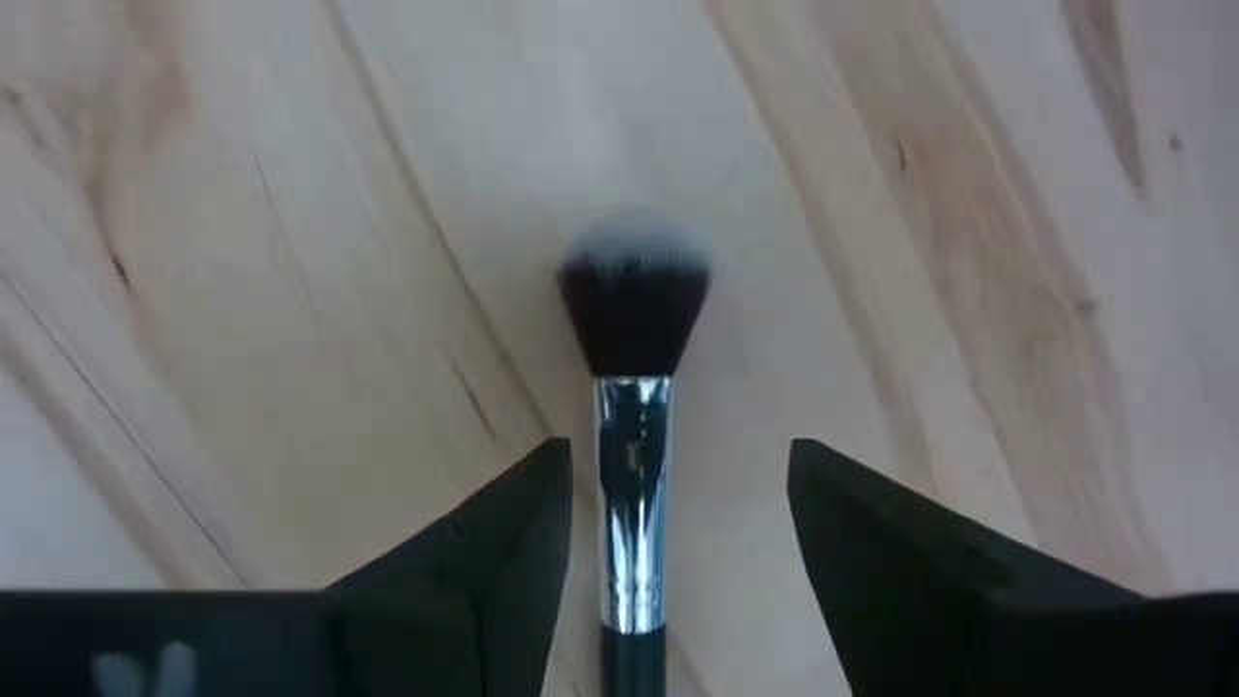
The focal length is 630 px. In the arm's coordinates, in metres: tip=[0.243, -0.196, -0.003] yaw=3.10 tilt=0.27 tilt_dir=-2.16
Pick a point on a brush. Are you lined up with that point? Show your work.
Brush: at (634, 388)
Spot straight below the gripper: (673, 448)
Error right in the picture ≈ -0.007 m
Error up in the picture ≈ 0.012 m
Picture right, in the arm's axes = (cos(yaw), sin(yaw)) = (cos(3.10), sin(3.10)) = (-0.999, 0.042)
Picture up, in the arm's axes = (-sin(yaw), cos(yaw)) = (-0.042, -0.999)
Move = error right * picture right + error up * picture up = -0.007 * (-0.999, 0.042) + 0.012 * (-0.042, -0.999) = (0.006, -0.012) m
New position = tip + move = (0.243, -0.196) + (0.006, -0.012) = (0.249, -0.208) m
Distance to move = sqrt(0.006^2 + (-0.012)^2) = 0.013 m
Lined up (within 0.02 m)? 0.013 < 0.02, so yes
